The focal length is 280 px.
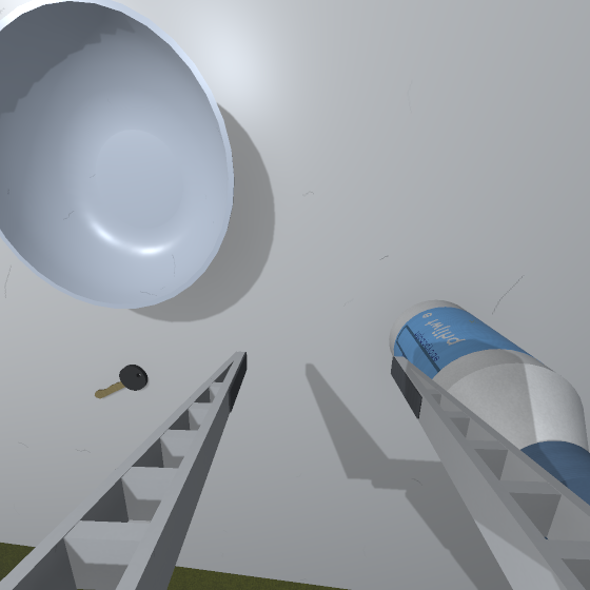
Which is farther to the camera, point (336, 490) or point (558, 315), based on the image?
point (336, 490)

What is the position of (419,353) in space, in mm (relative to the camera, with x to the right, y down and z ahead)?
(66, 31, 147)

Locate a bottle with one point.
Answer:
[499,387]

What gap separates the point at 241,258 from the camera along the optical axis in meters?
0.20

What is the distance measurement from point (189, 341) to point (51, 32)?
0.19 metres

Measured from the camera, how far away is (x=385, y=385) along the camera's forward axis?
0.692 ft

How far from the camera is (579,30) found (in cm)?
14.2

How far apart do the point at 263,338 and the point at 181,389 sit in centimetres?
8.7

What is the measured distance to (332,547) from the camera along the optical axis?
0.27 m

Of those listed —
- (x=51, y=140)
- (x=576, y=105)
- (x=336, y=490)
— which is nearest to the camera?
(x=576, y=105)

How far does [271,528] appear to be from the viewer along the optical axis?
0.875 feet

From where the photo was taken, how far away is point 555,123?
0.15m

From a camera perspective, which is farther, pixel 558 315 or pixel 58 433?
pixel 58 433

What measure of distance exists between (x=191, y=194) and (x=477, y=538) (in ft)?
1.21

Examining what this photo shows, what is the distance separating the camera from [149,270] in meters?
0.19

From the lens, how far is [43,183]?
0.587ft

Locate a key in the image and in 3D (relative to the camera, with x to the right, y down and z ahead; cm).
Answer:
[126, 380], at (-14.1, 7.2, 23.2)

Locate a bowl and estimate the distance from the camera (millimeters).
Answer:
(109, 154), 181 millimeters

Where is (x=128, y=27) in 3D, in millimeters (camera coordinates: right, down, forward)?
(-81, -130, 135)

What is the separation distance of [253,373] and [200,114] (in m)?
0.18
